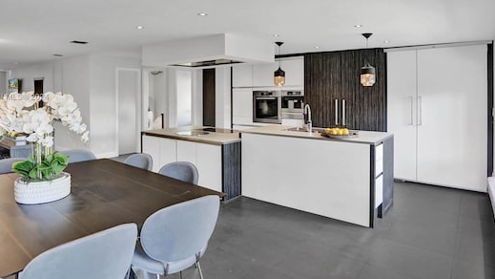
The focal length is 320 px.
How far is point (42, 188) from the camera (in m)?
1.920
